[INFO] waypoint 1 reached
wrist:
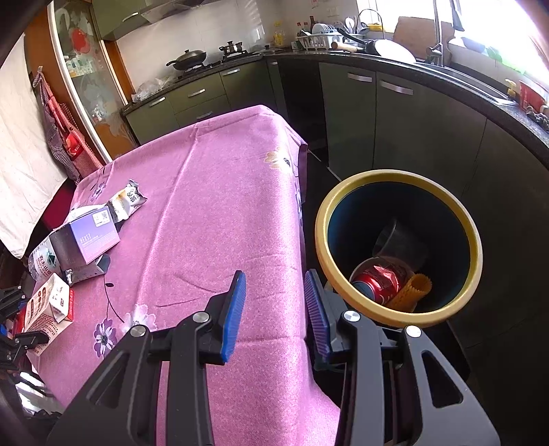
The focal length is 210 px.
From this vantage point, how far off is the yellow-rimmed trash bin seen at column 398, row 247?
approx. 30.4cm
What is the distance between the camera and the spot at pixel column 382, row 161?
approx. 71.2cm
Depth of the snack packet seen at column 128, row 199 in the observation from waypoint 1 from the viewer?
approx. 25.9cm
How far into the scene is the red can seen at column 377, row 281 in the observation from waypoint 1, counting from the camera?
approx. 28.6cm
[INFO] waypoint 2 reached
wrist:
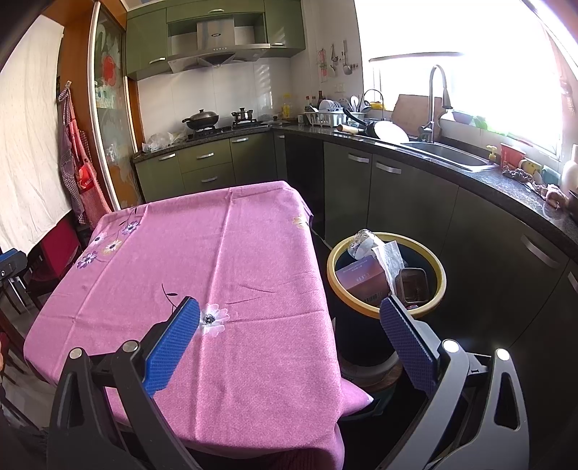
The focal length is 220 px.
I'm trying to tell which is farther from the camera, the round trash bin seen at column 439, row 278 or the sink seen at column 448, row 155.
the sink
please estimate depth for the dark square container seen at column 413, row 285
approx. 35.7cm
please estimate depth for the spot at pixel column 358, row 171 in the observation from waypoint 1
approx. 92.6cm
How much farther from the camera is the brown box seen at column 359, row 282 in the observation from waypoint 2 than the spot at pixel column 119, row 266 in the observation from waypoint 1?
14.1cm
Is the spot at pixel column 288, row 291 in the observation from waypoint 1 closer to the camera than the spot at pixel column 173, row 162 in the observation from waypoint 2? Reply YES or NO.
YES
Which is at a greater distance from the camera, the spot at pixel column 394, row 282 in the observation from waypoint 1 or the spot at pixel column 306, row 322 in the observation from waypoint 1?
the spot at pixel column 394, row 282 in the observation from waypoint 1
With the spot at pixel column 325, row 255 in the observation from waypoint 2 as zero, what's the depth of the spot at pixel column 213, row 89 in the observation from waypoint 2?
approx. 45.4cm
